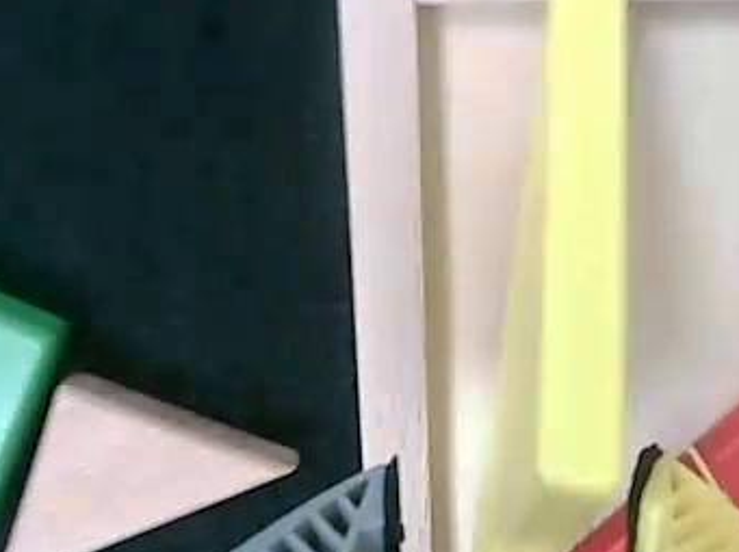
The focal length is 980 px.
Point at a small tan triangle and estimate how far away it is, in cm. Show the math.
Pixel: (128, 462)
Edges: (87, 375), (149, 529)
Span in the image = sqrt((149 - 87)^2 + (529 - 375)^2) = 166 px
Actual span: about 2.5 cm
Distance = focal length * actual span / span in the image = 980 * 2.5 / 166 = 14.8 cm
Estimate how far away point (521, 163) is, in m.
0.137
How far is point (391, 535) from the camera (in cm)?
11.5
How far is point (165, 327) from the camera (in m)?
0.147
